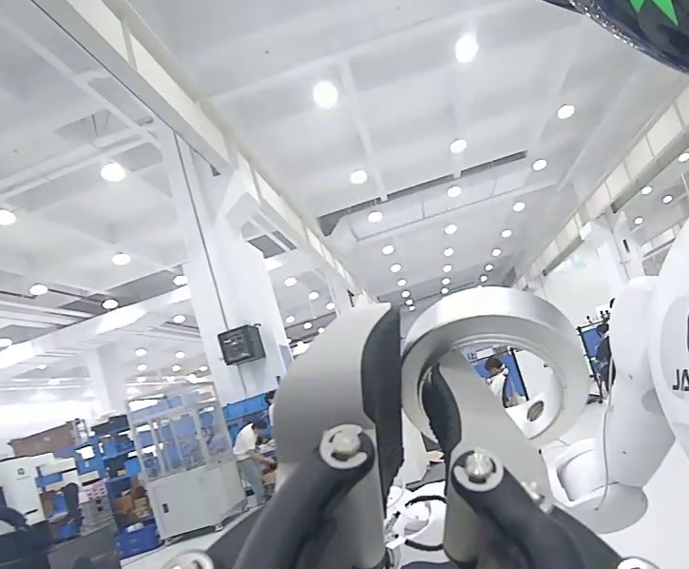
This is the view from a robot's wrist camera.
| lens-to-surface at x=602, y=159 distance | 25.1 feet |
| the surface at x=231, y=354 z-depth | 20.6 feet |
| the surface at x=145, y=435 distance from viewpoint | 20.5 feet |
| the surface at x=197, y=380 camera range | 24.6 feet |
